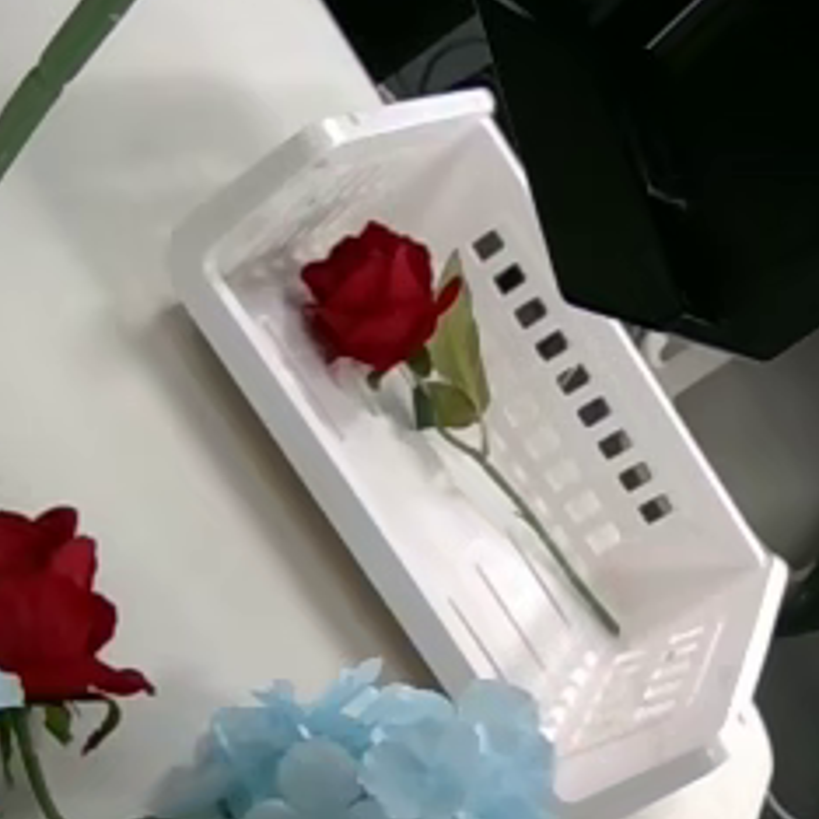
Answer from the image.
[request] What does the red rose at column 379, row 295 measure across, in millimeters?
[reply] 77
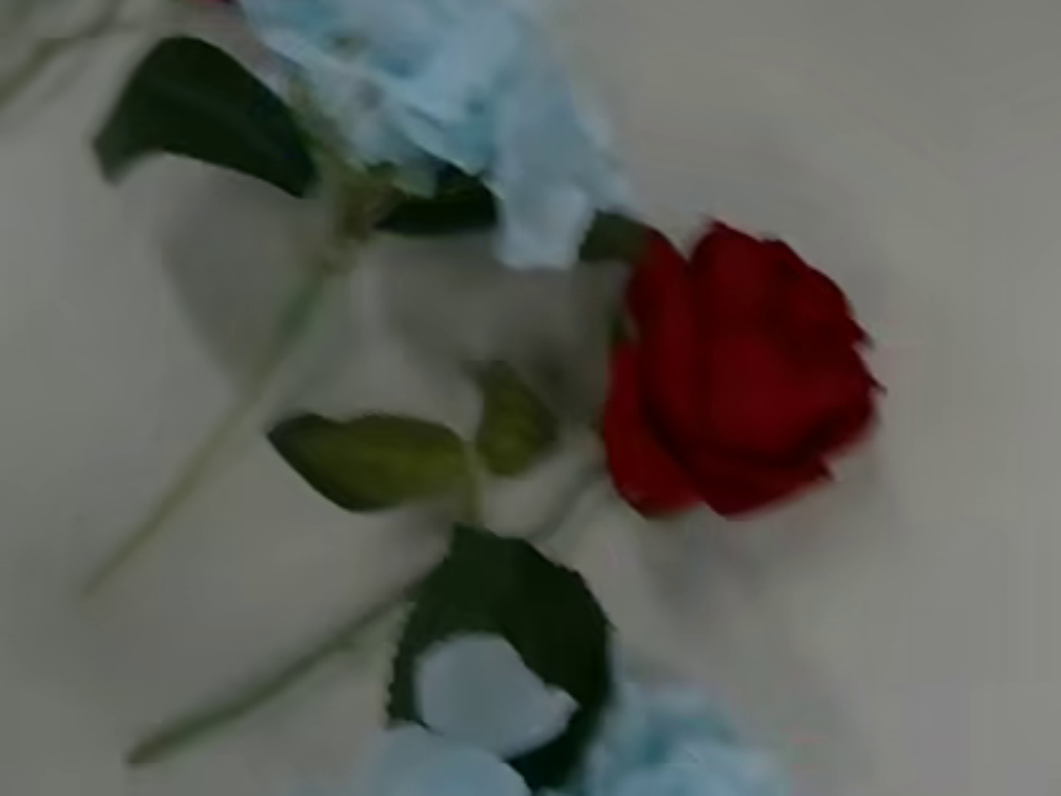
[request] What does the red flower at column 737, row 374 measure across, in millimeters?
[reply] 71
